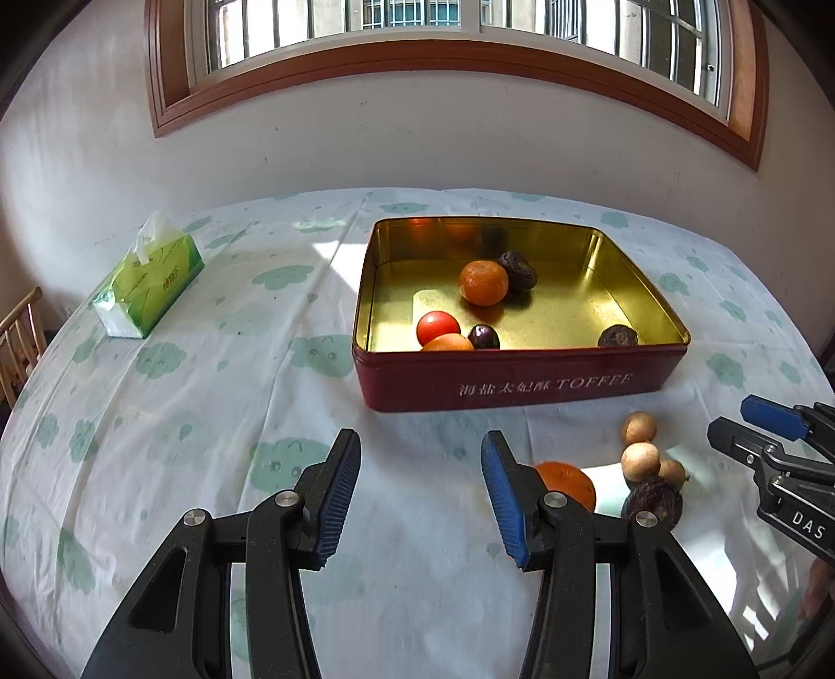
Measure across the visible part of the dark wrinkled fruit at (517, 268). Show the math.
Actual size ≈ 4.0 cm
Endpoints: (509, 250), (528, 291)
Size in pixels = √((528 − 509)² + (291 − 250)²) = 45 px
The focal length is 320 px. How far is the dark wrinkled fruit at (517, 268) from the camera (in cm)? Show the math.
Distance = focal length × actual size / size in pixels = 320 × 4.0 / 45 = 28.4 cm
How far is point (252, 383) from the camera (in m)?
0.21
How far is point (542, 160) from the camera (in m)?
0.52
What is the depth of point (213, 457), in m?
0.17
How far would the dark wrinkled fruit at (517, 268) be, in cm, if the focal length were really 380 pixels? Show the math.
Distance = focal length × actual size / size in pixels = 380 × 4.0 / 45 = 33.8 cm
